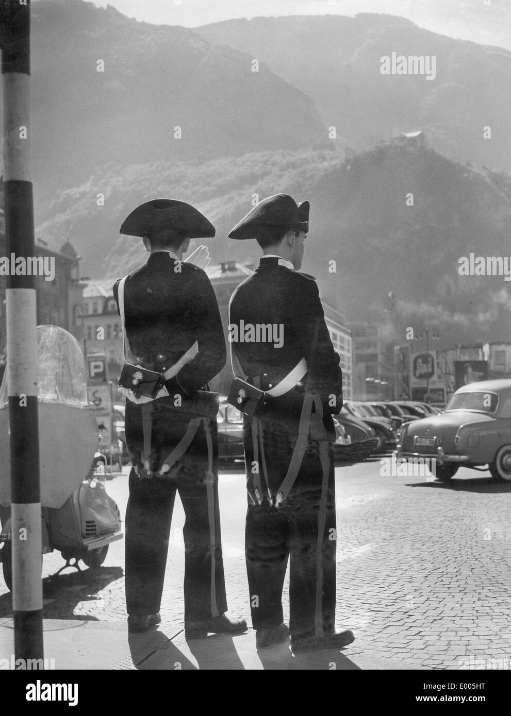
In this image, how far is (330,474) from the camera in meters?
3.80

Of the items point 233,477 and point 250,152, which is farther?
point 233,477

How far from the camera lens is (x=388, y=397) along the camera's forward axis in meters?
8.43

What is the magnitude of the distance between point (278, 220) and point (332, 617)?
177cm

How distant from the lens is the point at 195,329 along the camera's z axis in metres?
4.01

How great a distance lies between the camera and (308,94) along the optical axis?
4.68 metres

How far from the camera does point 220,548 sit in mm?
4168

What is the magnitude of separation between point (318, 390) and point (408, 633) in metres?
1.34

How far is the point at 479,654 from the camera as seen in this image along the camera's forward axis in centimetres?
376

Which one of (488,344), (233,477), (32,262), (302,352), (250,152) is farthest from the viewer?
(233,477)

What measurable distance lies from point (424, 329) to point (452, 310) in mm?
285

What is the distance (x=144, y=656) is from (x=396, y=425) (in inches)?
784

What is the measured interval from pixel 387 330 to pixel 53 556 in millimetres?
3630

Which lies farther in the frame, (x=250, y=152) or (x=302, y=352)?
(x=250, y=152)

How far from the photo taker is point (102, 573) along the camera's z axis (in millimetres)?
6250

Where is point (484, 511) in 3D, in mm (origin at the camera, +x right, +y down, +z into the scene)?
(2429, 1627, 9234)

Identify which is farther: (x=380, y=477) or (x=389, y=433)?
(x=389, y=433)

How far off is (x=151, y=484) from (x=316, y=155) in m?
1.83

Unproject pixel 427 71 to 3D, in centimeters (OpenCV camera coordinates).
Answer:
(82, -136, 414)

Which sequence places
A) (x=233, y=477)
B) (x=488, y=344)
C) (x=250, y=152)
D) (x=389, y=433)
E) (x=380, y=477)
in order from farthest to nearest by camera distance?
(x=389, y=433), (x=380, y=477), (x=233, y=477), (x=488, y=344), (x=250, y=152)

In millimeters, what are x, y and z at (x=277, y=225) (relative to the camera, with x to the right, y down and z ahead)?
(98, -598, 3936)

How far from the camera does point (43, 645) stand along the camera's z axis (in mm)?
3250

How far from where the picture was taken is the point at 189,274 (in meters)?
4.05
